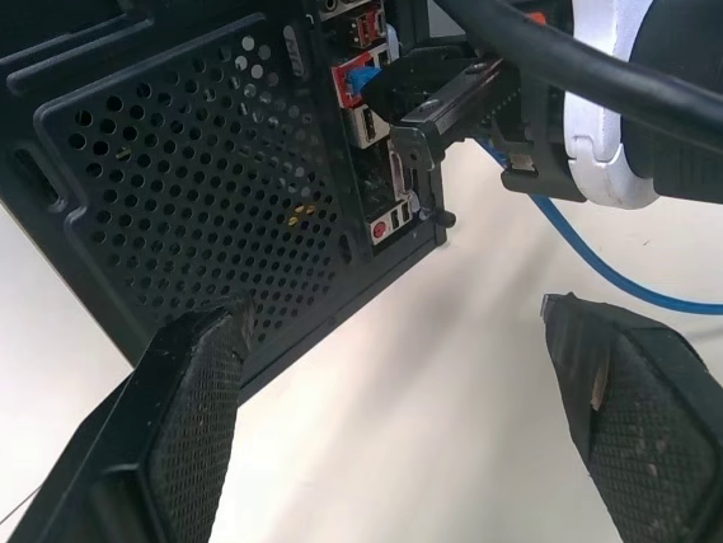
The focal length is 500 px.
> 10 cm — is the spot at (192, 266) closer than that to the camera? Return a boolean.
False
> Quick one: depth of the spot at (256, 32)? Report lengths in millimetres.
177 mm.
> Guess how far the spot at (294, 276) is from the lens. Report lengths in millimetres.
242 mm.
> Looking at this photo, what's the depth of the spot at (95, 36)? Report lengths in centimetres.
14.4 cm.
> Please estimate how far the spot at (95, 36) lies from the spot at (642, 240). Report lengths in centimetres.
28.2 cm.
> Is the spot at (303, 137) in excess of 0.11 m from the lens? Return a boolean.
True
